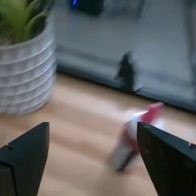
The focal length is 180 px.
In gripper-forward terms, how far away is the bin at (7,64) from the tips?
10.6 centimeters.
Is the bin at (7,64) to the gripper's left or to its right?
Left.
